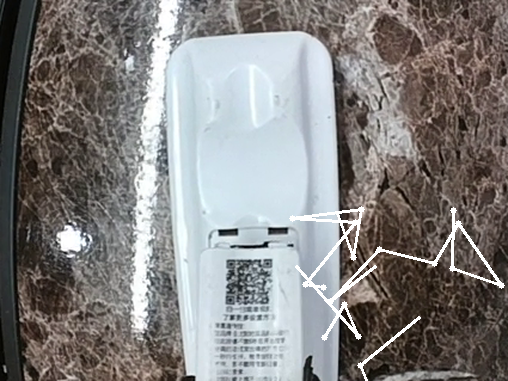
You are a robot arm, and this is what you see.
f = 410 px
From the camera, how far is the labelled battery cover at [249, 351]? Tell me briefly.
The camera is separated from the labelled battery cover at [249, 351] by 8.4 centimeters.
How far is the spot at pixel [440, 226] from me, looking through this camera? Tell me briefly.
Measured from the camera, the spot at pixel [440, 226] is 12.7 centimeters away.
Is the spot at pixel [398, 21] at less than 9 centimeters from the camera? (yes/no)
no
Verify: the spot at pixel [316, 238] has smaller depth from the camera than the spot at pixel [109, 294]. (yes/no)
yes
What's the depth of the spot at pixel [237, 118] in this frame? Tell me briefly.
Along the camera's viewing axis, the spot at pixel [237, 118] is 10.8 centimeters out.
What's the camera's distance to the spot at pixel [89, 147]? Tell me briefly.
The spot at pixel [89, 147] is at a depth of 13.2 centimeters.
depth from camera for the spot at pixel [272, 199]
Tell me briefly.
The camera is separated from the spot at pixel [272, 199] by 10.9 centimeters.
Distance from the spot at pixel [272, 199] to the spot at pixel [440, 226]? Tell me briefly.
Between the spot at pixel [440, 226] and the spot at pixel [272, 199], the distance is 6.1 centimeters.
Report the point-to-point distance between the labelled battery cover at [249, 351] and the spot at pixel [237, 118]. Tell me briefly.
Straight-line distance, the labelled battery cover at [249, 351] to the spot at pixel [237, 118]: 5.9 centimeters.
